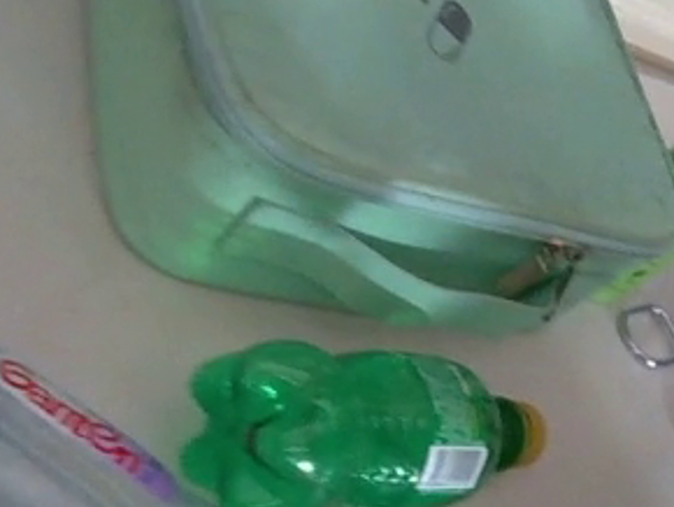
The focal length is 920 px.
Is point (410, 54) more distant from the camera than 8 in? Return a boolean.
true
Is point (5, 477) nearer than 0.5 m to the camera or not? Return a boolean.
true
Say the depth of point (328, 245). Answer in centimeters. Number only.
34.2
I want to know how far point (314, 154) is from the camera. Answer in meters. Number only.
0.306
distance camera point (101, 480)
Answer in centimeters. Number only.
24.9
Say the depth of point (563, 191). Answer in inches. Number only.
15.0
